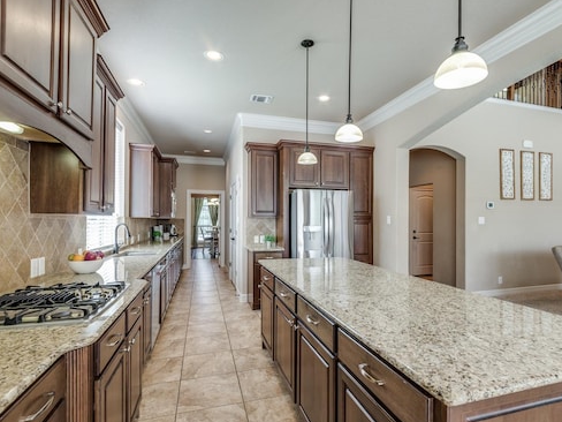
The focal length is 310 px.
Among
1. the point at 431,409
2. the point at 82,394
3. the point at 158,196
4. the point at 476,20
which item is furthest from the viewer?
the point at 158,196

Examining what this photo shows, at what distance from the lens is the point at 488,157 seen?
16.9 feet

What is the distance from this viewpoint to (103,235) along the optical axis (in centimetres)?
383

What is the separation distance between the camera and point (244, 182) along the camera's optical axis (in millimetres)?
5041

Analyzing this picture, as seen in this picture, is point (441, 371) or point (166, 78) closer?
point (441, 371)

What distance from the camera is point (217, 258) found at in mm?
10581

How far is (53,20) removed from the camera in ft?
4.82

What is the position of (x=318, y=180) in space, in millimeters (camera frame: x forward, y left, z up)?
(4861, -599, 479)

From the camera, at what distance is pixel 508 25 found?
2613 millimetres

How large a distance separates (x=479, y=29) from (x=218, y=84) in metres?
2.80

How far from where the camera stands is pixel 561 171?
18.2 ft

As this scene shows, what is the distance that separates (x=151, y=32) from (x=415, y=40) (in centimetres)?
240

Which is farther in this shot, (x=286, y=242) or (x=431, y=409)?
(x=286, y=242)

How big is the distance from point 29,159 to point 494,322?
269 cm

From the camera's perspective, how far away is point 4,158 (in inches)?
71.2

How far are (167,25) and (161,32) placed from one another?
14cm

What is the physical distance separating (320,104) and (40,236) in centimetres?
367

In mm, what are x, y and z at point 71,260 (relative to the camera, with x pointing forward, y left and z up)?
(2387, 1547, -364)

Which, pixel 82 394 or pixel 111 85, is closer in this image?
pixel 82 394

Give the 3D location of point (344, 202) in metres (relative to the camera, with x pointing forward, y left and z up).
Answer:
(4.73, -0.99, 0.13)

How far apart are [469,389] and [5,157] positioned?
239 cm

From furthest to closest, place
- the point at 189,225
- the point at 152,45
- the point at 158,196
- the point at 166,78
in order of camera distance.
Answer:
the point at 189,225, the point at 158,196, the point at 166,78, the point at 152,45

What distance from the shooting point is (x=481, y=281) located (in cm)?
502
